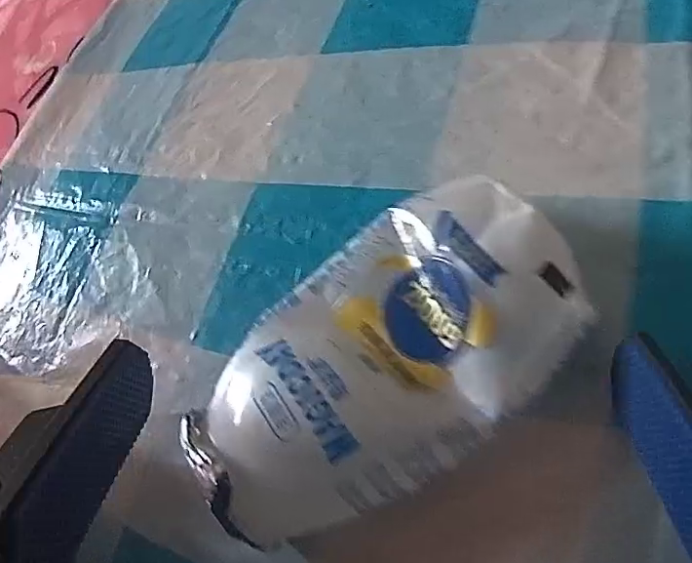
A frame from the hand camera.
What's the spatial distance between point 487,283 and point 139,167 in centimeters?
15.1 centimeters
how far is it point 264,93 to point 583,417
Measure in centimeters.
15.2 centimeters
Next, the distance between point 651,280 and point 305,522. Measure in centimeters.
9.1 centimeters
